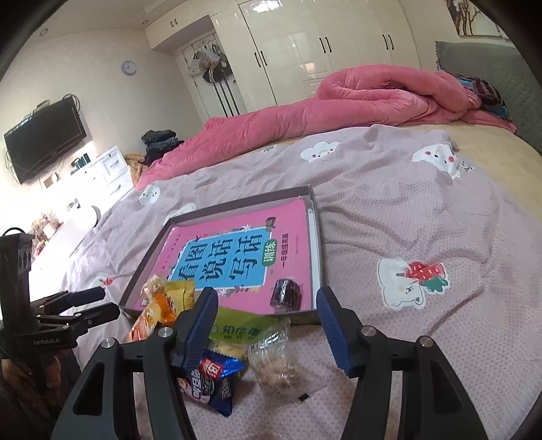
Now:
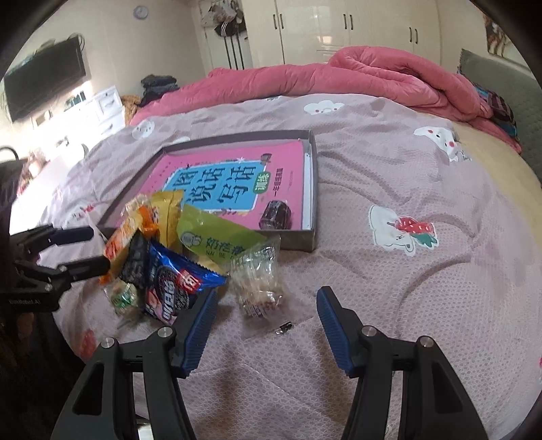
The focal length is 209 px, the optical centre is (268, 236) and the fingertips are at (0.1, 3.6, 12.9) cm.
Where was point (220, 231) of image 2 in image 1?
[234, 319]
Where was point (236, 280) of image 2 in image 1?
[253, 365]
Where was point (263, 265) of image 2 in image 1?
[275, 351]
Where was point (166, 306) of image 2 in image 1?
[195, 388]
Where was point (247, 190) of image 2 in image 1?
[256, 263]
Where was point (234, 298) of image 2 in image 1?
[255, 374]
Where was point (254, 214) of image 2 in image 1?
[265, 290]
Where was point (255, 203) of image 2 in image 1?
[265, 277]
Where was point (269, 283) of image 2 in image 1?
[282, 366]
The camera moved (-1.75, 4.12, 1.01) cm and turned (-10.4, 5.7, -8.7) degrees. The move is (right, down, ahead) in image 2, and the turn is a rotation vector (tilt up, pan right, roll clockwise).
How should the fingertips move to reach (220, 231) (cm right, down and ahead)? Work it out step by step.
In image 1: (234, 319)
Lens distortion: too large to triangulate
Depth: about 17.7 cm
Right of the camera: about -4.2 cm
Down from the camera: about -0.5 cm
Offset = (right, down, depth) - fingertips = (-4.2, -0.5, 17.7) - (0.1, 3.6, 12.9) = (-4.3, -4.1, 4.8) cm
Between the fingers? no
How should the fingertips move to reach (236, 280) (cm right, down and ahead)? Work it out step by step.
In image 1: (253, 365)
Lens distortion: too large to triangulate
Depth: about 15.3 cm
Right of the camera = (x - centre x) * depth / focal length = (236 - 268) * 15.3 / 209 = -2.3 cm
Down from the camera = (y - centre y) * depth / focal length = (280 - 236) * 15.3 / 209 = 3.2 cm
Offset = (right, down, depth) - fingertips = (-2.3, 3.2, 15.3) - (0.1, 3.6, 12.9) = (-2.4, -0.4, 2.4) cm
Between the fingers? no
